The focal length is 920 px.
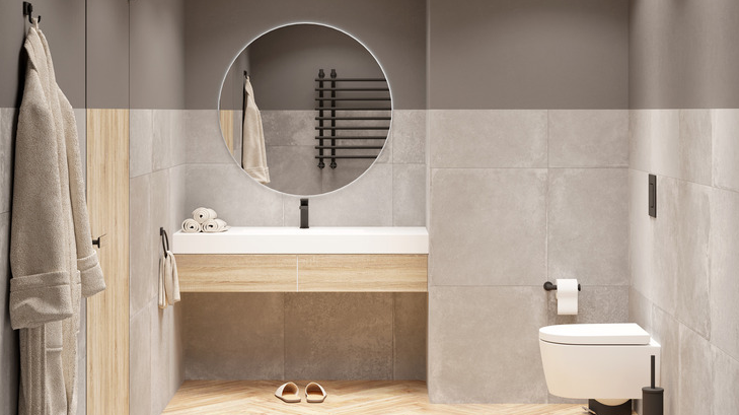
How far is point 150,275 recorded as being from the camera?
430 centimetres

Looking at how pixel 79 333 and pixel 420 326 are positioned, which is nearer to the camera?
pixel 79 333

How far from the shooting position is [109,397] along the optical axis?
3665mm

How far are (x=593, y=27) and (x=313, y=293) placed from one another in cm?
208

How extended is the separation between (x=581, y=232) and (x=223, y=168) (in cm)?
199

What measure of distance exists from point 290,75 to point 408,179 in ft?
2.84

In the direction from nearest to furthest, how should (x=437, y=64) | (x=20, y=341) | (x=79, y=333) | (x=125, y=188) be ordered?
1. (x=20, y=341)
2. (x=79, y=333)
3. (x=125, y=188)
4. (x=437, y=64)

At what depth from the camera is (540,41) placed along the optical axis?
4.61 meters

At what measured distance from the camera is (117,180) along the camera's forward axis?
368cm

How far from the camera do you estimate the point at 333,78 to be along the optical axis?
503 centimetres

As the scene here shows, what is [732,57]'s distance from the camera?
319 cm

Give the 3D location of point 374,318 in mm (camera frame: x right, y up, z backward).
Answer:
(29, -626, -5209)

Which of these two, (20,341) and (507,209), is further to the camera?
(507,209)

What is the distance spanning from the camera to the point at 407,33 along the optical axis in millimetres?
5067

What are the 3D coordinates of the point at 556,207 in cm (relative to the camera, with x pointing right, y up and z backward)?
(95, 0, -467)

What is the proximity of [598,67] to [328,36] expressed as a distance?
146 cm

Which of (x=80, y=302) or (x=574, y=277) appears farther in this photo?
(x=574, y=277)

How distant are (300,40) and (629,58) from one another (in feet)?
5.74

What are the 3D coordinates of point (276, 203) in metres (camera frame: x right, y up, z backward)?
(-0.52, 0.02, -5.17)

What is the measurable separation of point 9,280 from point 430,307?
2.52m

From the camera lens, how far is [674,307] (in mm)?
3839

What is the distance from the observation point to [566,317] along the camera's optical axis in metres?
4.70

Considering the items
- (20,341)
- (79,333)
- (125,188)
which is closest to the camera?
(20,341)
